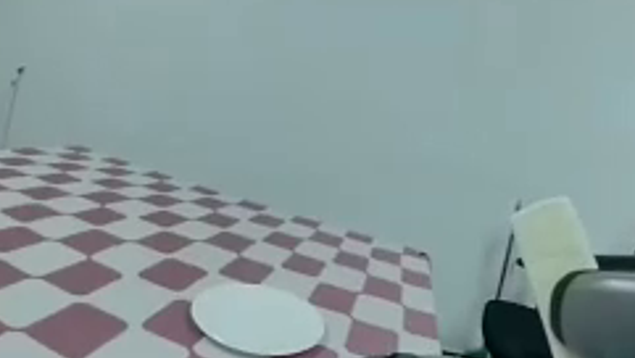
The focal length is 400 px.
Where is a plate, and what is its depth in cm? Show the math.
Pixel: (259, 322)
Endpoints: (189, 314), (326, 327)
Size in pixels = √((326 - 189)² + (327 - 314)²) = 138 px
Actual size ≈ 15.5 cm
Distance from the camera = focal length × actual size / size in pixels = 400 × 15.5 / 138 = 44.9 cm
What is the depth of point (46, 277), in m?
0.368
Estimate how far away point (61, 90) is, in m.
1.742
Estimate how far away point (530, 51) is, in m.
1.616
